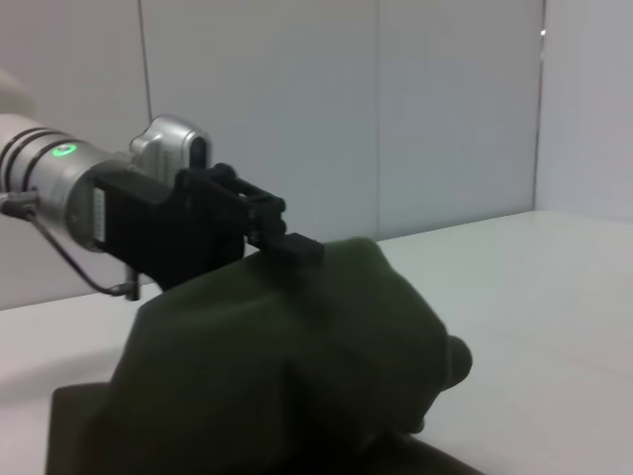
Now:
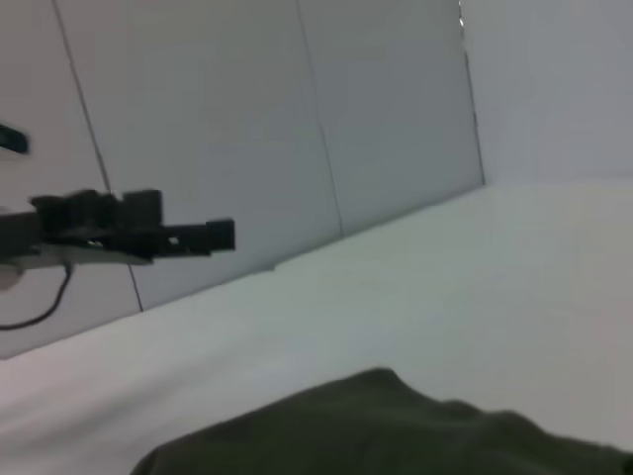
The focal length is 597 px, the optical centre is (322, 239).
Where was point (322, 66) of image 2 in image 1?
[387, 62]
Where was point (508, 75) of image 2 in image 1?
[580, 99]
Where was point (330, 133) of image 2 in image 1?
[384, 131]
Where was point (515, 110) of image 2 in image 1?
[580, 136]
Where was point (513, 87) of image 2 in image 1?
[583, 112]
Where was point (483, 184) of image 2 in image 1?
[532, 208]
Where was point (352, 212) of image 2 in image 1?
[392, 214]
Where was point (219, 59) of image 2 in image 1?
[283, 42]
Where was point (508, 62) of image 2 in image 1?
[582, 86]
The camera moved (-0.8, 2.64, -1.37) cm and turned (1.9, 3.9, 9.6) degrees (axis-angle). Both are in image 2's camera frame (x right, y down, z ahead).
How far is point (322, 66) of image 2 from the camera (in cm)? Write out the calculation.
Match in image 1: (387, 62)
Lens distortion: small
Without the rotation = (387, 62) rotated by (-1.9, -3.9, -9.6) degrees = (318, 79)
Parallax in y = 79 - 66 = 13 px
Pixels from centre = 79 - 239 = -160 px
Depth = (focal length * move down - pixels from centre * move ahead) / parallax = (597 * 2.64 - (-160) * (-1.37)) / 13 = (1576.08 - 219.2) / 13 = 1356.88 / 13 = 104.4 cm
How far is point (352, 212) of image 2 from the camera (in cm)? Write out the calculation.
Match in image 1: (392, 214)
Lens distortion: small
Without the rotation = (392, 214) rotated by (-1.9, -3.9, -9.6) degrees = (348, 226)
Parallax in y = 226 - 212 = 14 px
Pixels from centre = 226 - 239 = -13 px
Depth = (focal length * move down - pixels from centre * move ahead) / parallax = (597 * 2.64 - (-13) * (-1.37)) / 14 = (1576.08 - 17.81) / 14 = 1558.27 / 14 = 111.3 cm
